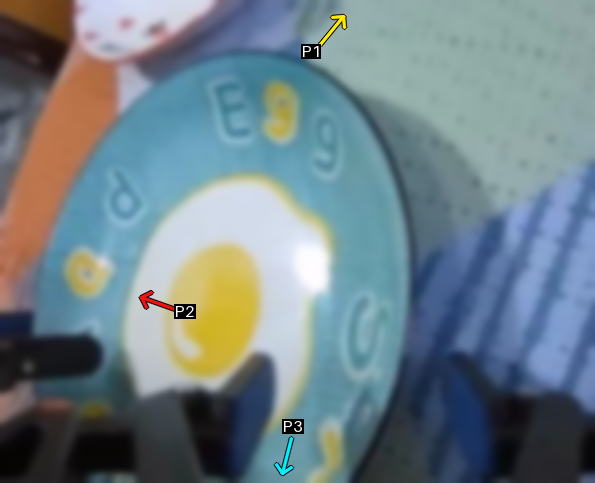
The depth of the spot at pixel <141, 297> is 0.265m.
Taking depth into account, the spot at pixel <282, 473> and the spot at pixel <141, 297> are 0.112m apart.
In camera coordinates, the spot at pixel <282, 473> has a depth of 0.190m.
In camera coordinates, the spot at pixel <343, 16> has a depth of 0.239m.
